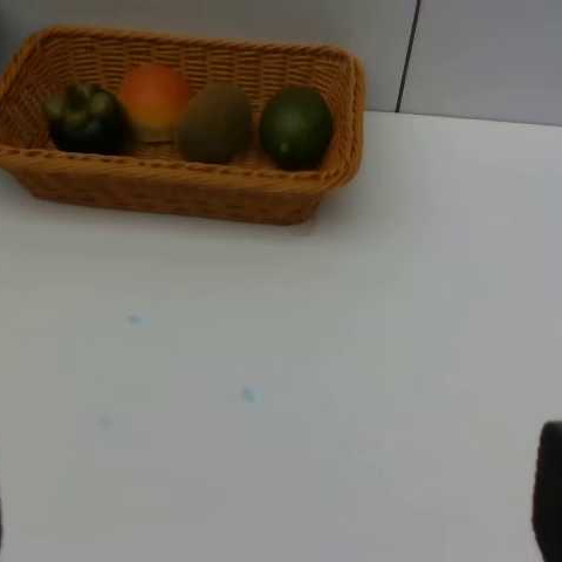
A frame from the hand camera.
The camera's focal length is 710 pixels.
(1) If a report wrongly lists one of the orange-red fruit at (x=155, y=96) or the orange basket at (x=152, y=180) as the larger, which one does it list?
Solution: the orange-red fruit
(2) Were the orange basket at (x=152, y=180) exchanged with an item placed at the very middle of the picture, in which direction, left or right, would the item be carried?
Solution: left
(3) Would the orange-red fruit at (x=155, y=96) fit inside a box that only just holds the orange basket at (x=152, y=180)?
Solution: yes
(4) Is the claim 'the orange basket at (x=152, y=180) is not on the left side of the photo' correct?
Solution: no
